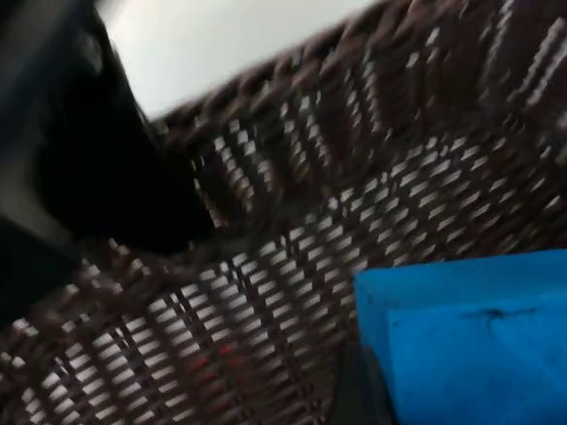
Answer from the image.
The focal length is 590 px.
[request] Tell me how far into the scene point (216, 266) sits, measured from the camera. Answer in a sentence.
[reply] Its depth is about 309mm.
[request] Point (147, 88) is how far from the camera? Tell me briefly.
[reply] Roughly 355mm.
[request] Please report the distance between the lens and point (348, 379). Tell me briefly.
[reply] About 100mm from the camera.
[request] How far away does point (416, 359) sit from the point where this was shot? Tell me briefly.
[reply] Depth: 92mm.
[request] Estimate the distance from the camera to point (492, 130). Tell me briefly.
[reply] Roughly 303mm from the viewpoint.
